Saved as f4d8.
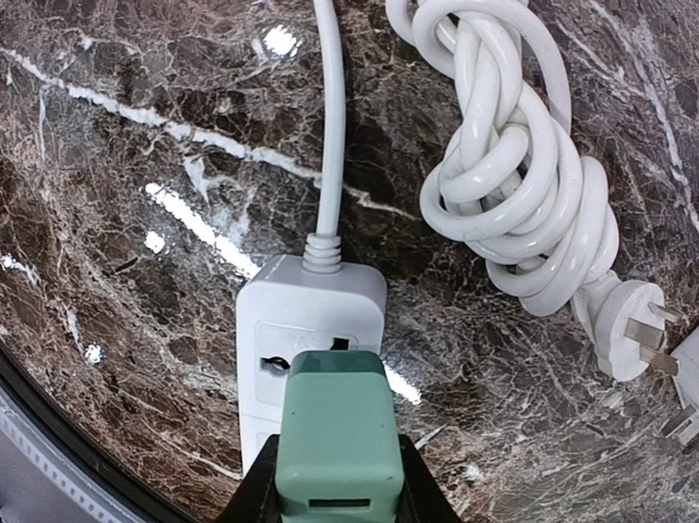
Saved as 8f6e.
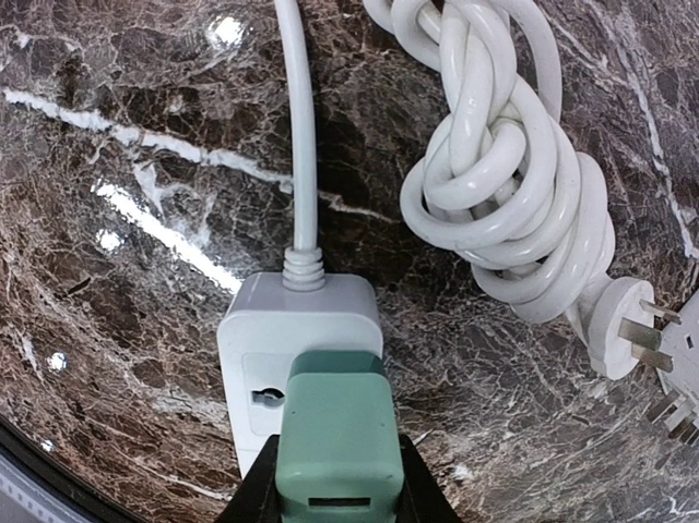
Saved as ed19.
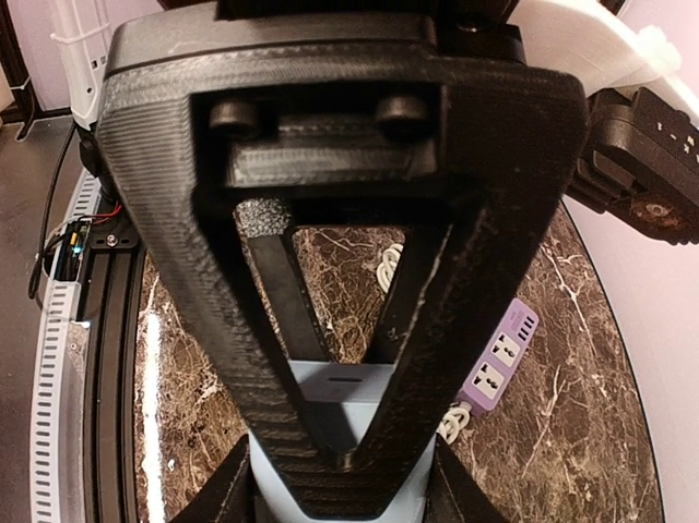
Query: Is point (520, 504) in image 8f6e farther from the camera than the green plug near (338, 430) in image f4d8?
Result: yes
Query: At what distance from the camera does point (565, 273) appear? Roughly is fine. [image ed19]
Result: 21 inches
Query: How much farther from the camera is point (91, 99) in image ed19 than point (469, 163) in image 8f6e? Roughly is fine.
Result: 8 inches
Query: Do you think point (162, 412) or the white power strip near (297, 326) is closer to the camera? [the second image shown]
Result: the white power strip near (297, 326)
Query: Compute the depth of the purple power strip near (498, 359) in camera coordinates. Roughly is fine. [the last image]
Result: 16 inches
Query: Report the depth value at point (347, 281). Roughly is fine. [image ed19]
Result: 18 inches
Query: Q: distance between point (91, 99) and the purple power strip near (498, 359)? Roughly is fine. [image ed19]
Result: 21 inches
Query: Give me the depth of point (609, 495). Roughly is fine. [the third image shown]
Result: 14 inches
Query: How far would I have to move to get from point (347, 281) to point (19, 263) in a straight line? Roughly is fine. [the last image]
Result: 17 inches
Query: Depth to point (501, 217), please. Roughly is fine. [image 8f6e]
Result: 3 inches
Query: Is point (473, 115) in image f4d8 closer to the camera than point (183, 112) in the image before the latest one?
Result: yes
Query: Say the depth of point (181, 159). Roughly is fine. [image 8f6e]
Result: 5 inches
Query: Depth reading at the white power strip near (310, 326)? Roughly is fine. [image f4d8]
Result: 5 inches
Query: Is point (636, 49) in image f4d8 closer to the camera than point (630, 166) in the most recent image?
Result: no
